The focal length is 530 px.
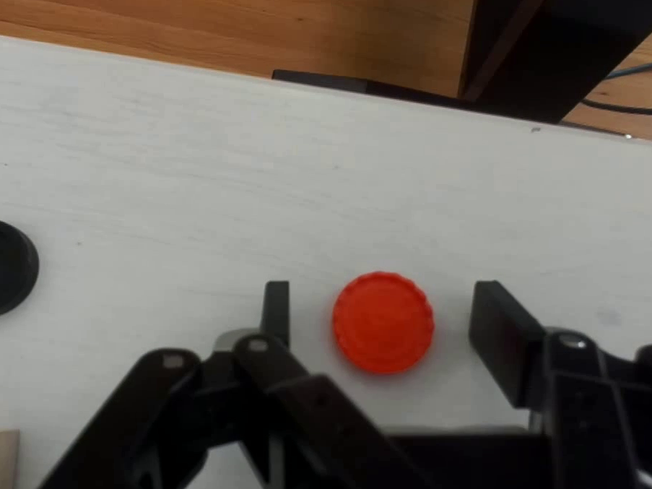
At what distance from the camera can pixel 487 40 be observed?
73.8 centimetres

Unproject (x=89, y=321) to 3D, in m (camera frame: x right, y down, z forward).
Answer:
(-0.076, 0.025, 0.165)

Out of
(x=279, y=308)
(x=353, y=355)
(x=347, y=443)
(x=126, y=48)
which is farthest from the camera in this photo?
(x=126, y=48)

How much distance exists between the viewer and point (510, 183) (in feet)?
0.622

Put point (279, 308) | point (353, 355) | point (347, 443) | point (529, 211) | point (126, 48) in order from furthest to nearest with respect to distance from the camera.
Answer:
point (126, 48) → point (529, 211) → point (353, 355) → point (279, 308) → point (347, 443)

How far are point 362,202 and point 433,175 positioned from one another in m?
0.027

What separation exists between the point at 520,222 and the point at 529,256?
12mm

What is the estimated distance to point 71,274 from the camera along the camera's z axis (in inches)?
6.64

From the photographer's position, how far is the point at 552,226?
7.35 inches

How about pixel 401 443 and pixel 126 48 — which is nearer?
pixel 401 443

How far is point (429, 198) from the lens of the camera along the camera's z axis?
186 millimetres

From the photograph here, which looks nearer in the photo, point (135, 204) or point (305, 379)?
point (305, 379)

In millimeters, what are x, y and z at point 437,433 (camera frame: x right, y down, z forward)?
(20, 34, 98)

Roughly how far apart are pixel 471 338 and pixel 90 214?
131 millimetres

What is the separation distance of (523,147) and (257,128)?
0.095m

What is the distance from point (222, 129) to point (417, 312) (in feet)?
0.302

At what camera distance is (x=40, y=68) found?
0.186 meters

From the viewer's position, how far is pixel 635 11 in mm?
468

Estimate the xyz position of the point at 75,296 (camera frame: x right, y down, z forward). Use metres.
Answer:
(-0.081, 0.017, 0.167)

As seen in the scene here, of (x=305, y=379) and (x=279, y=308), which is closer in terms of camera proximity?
(x=305, y=379)

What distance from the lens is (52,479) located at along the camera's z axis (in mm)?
80

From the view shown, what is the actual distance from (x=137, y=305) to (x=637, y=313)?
0.536 feet

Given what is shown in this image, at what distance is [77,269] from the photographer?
6.66 inches
